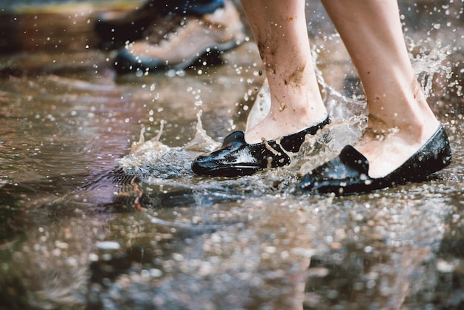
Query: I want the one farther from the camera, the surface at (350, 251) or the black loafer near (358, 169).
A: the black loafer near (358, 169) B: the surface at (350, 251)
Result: A
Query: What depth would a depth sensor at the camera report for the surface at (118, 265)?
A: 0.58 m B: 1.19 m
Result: B
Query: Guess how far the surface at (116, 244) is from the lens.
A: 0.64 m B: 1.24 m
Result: B
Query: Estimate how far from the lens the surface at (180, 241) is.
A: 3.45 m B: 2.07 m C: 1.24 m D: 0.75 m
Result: C
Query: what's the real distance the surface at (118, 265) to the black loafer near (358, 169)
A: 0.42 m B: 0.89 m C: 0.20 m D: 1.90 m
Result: A
